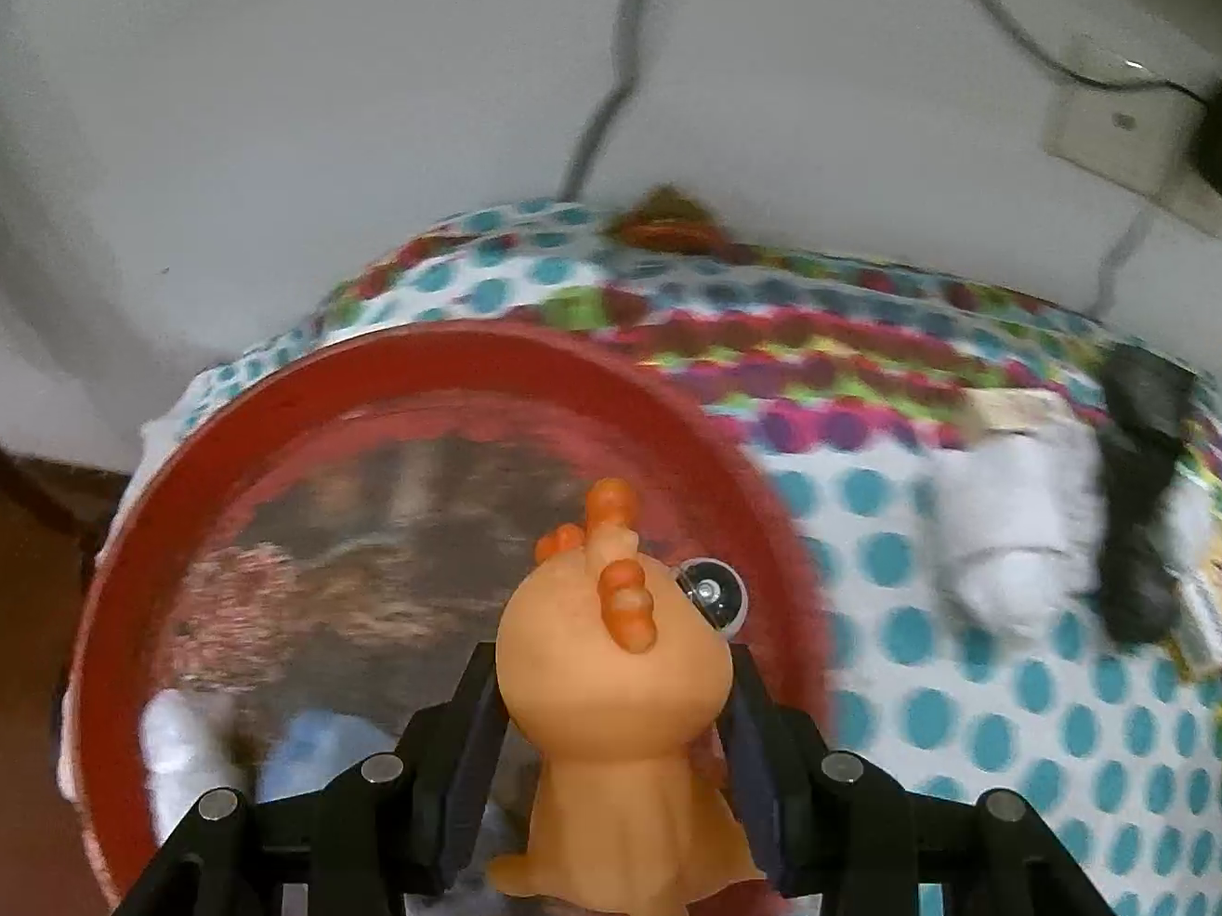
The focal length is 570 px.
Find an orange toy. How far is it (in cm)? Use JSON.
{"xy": [615, 700], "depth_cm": 8.9}
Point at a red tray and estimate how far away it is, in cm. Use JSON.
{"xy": [693, 460], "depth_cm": 22.5}
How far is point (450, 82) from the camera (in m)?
0.264
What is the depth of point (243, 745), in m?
0.193
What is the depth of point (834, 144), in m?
0.263
